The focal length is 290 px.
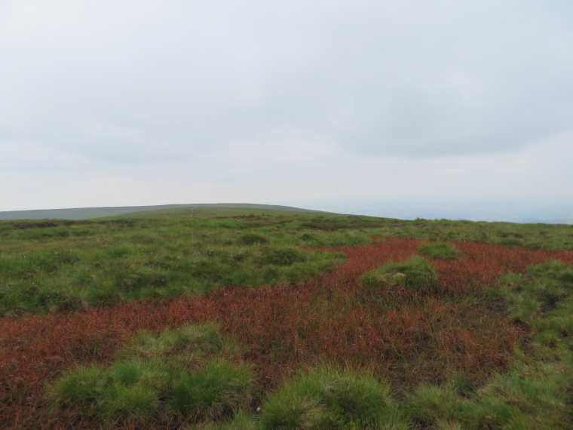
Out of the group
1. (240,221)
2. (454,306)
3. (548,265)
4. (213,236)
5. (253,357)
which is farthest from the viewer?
(240,221)

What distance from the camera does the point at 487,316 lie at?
6648 millimetres

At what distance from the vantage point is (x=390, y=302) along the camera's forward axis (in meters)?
7.52

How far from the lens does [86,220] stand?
3619 cm

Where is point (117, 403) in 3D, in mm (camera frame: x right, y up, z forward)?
(-2223, -2492, 3770)

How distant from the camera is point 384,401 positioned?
12.8 ft

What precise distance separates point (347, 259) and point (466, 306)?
16.1ft

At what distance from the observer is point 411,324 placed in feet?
20.4

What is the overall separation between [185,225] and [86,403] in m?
23.9

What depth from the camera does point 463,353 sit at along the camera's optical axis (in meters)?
5.30

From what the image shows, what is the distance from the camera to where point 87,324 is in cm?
616

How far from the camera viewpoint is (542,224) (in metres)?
25.2

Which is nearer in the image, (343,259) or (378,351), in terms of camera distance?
(378,351)

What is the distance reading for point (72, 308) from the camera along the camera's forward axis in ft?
24.2

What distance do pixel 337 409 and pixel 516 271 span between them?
372 inches

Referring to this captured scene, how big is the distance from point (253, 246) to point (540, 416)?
440 inches

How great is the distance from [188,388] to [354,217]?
3765 cm

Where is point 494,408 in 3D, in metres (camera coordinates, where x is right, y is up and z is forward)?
(2.70, -2.50, 3.70)

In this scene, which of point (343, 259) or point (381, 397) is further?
point (343, 259)

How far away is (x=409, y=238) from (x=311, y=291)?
12301 millimetres

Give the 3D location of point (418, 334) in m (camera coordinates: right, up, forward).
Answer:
(2.75, -2.50, 5.96)

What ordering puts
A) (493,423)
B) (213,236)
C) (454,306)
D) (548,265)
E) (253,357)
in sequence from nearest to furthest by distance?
1. (493,423)
2. (253,357)
3. (454,306)
4. (548,265)
5. (213,236)

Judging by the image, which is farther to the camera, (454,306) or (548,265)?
(548,265)
